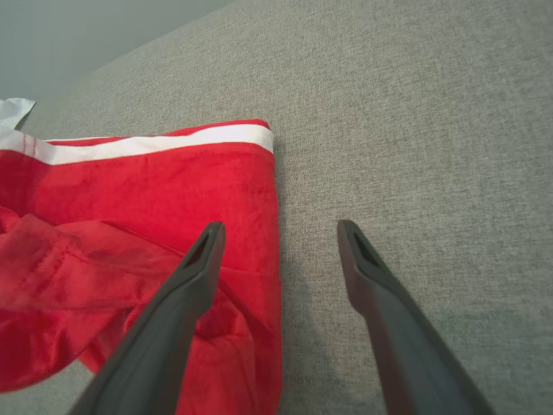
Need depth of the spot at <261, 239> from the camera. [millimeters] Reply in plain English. The camera sees the spot at <261, 239> at a depth of 142 mm.
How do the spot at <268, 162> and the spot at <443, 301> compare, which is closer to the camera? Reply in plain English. Looking at the spot at <268, 162> and the spot at <443, 301>, the camera sits closer to the spot at <443, 301>.
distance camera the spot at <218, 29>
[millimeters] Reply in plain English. The estimated depth of the spot at <218, 29> from the camera is 252 mm.
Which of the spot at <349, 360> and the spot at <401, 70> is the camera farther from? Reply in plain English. Between the spot at <401, 70> and the spot at <349, 360>, the one that lies farther from the camera is the spot at <401, 70>.
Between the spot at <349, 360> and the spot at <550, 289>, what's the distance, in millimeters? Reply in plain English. The estimated distance from the spot at <550, 289> to the spot at <349, 360> is 81 mm.
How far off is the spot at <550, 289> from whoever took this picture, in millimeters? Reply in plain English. The spot at <550, 289> appears at a camera distance of 101 mm.
